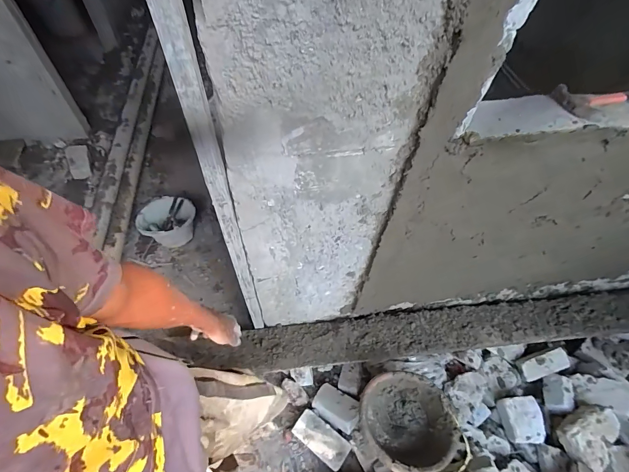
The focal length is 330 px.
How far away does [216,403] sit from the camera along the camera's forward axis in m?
0.570

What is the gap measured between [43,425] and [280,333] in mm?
1099

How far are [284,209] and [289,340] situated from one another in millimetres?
678

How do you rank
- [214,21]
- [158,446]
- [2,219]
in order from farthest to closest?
[214,21] → [158,446] → [2,219]

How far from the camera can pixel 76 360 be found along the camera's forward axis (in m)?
0.209

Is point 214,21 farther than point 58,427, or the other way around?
point 214,21

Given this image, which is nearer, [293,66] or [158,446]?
[158,446]

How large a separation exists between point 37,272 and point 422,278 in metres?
1.063

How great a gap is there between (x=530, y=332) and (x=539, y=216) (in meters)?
0.632

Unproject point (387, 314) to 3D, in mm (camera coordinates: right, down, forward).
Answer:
(276, 303, 1283)

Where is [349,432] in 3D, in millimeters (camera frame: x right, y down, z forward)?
(119, 677, 1136)

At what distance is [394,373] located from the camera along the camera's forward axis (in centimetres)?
105.3

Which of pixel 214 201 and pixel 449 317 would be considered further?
pixel 449 317

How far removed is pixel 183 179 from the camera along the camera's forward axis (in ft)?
5.906

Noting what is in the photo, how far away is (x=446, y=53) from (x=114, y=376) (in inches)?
21.79

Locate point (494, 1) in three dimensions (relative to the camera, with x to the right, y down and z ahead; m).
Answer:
(0.223, -0.291, 0.429)

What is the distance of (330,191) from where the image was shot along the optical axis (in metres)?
0.705

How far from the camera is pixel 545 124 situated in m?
0.647

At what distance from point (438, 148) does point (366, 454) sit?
1009 mm

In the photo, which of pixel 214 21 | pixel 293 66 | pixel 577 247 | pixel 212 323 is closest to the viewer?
pixel 214 21

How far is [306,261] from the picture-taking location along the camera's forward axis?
0.914 meters

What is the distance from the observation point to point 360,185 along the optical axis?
70.4 cm

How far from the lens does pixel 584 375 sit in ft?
4.161
